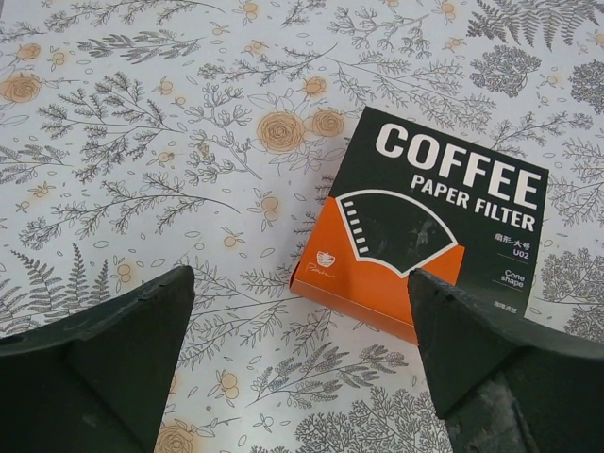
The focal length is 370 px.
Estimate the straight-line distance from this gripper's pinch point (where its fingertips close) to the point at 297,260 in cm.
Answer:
12.5

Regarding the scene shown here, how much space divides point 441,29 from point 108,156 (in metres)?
0.326

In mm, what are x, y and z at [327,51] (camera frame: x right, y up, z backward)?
(23, 164, -337)

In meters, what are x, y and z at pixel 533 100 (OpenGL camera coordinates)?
(0.211, 0.118, -0.333)

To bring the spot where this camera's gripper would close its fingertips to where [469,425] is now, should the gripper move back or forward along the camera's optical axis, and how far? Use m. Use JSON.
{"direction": "back", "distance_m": 0.055}

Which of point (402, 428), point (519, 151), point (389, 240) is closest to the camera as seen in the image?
point (389, 240)

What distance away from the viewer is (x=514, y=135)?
12.60 inches

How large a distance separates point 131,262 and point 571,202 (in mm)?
353

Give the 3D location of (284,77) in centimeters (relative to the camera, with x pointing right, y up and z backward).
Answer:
(-1.7, 13.5, -32.5)

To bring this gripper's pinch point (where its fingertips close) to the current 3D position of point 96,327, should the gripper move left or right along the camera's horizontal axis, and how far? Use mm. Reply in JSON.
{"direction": "left", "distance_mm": 46}

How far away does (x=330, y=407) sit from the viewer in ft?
0.803

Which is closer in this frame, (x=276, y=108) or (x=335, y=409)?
(x=335, y=409)

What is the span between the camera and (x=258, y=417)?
0.240 metres

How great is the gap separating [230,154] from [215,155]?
12 mm

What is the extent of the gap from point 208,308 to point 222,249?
44 mm

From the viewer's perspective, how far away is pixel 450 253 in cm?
21.7

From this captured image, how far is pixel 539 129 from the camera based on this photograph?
0.323 metres

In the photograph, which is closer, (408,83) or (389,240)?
(389,240)

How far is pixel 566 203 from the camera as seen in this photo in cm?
30.2

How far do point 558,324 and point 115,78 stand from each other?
0.408m

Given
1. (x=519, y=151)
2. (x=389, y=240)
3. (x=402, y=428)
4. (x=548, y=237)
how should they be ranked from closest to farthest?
(x=389, y=240) → (x=402, y=428) → (x=548, y=237) → (x=519, y=151)

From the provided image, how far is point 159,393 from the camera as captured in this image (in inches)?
4.56

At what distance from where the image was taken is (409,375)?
25.4cm

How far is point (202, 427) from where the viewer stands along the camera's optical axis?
23.7 centimetres

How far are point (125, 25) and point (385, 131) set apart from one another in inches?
10.44

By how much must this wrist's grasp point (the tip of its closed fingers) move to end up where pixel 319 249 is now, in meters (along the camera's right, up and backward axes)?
(0.011, 0.008, -0.067)
